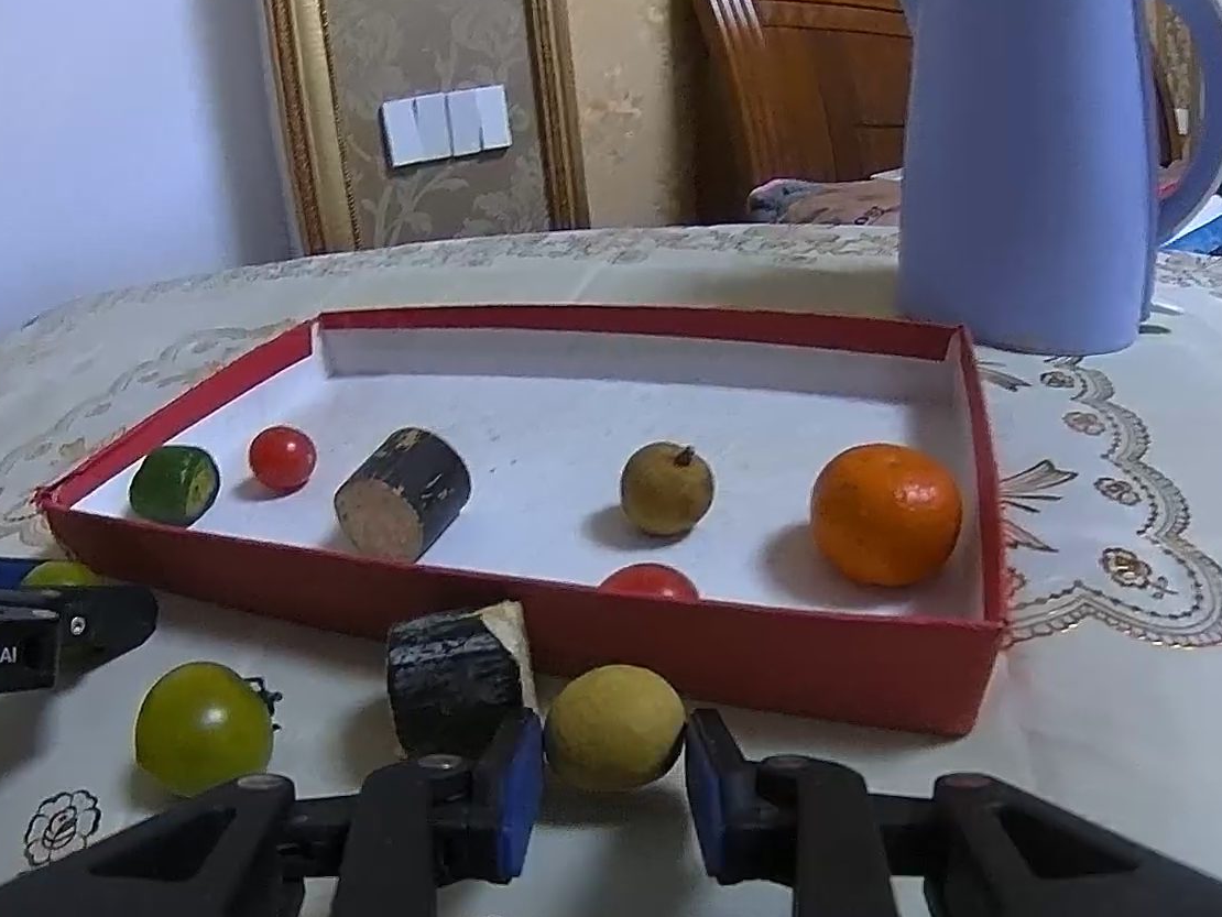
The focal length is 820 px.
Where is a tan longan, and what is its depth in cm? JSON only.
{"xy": [613, 728], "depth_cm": 13.9}
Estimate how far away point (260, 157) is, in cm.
96.4
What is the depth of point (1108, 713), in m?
0.17
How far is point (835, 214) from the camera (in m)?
1.05
